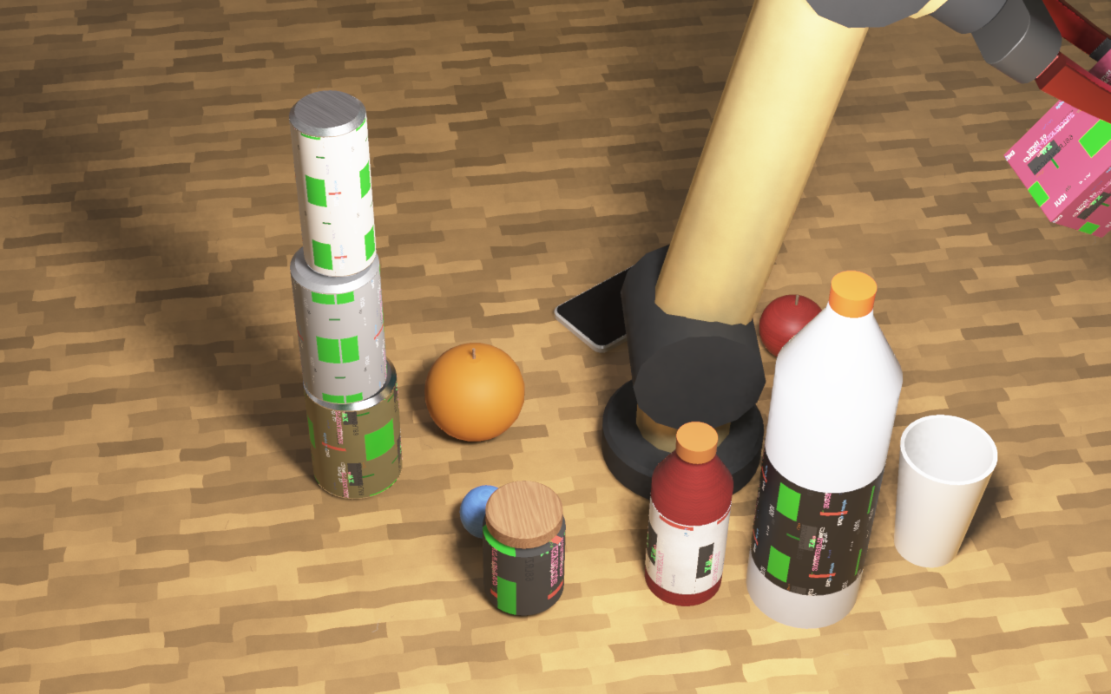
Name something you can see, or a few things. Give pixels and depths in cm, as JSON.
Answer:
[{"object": "bottle", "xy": [688, 520], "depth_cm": 128.4}]

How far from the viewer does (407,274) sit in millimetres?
1636

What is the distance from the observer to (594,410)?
59.36 inches

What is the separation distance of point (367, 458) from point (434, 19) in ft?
2.383

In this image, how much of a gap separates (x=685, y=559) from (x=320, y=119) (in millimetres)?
426

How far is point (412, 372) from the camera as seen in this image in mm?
1539

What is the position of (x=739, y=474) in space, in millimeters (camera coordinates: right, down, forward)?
(150, 104, 1421)

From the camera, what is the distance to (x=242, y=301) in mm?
1605

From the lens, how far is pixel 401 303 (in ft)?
5.271

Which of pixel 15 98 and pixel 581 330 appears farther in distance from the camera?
pixel 15 98

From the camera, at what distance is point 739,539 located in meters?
1.403

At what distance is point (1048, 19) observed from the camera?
45.34 inches

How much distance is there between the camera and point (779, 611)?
1334 millimetres

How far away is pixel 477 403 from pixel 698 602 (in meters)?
0.243

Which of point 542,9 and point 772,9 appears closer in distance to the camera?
point 772,9

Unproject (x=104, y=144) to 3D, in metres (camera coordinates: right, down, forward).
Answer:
(-0.460, -0.207, 1.778)

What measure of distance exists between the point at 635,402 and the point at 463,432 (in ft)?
0.483

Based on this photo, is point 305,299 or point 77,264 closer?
point 305,299
